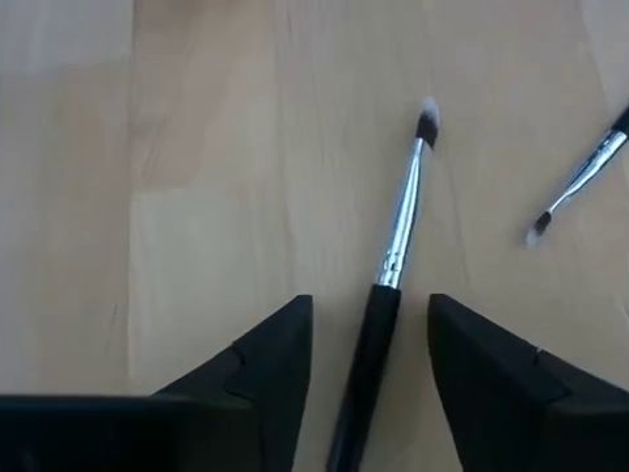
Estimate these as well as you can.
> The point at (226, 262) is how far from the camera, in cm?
About 11.7 cm.
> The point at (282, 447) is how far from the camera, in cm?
About 7.5 cm.
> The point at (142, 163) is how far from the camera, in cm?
About 12.8 cm.
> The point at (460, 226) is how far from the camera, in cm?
About 11.0 cm.
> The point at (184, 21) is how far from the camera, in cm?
About 13.8 cm.
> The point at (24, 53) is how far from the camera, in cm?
About 14.3 cm.
